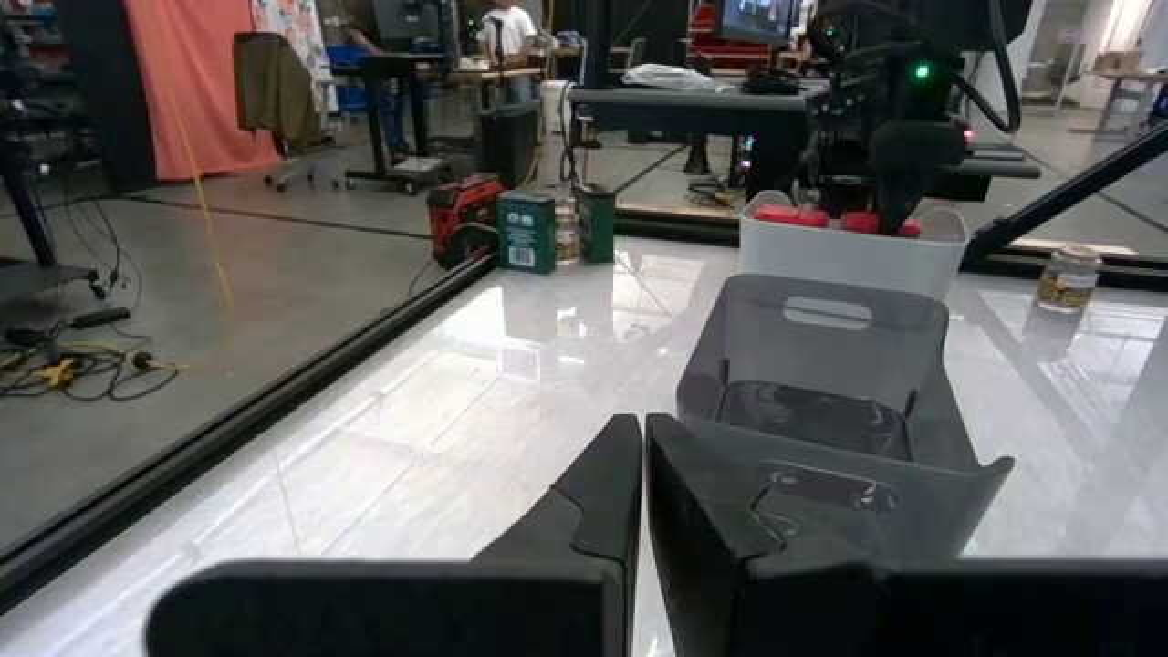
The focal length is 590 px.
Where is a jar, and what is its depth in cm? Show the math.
Position in the image: (1068, 280)
Endpoints: (1053, 310), (1085, 247)
Apparent size = √((1085 − 1053)² + (310 − 247)²) = 71 px
Physical size ≈ 6.5 cm
Depth = focal length × physical size ÷ apparent size = 590 × 6.5 ÷ 71 = 54.0 cm
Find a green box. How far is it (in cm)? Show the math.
Position in the image: (524, 208)
Endpoints: (527, 194), (527, 271)
Apparent size = 271 − 194 = 77 px
Physical size ≈ 8.1 cm
Depth = focal length × physical size ÷ apparent size = 590 × 8.1 ÷ 77 = 62.1 cm
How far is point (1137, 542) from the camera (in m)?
0.30
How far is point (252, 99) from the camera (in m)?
3.31
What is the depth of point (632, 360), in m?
0.47
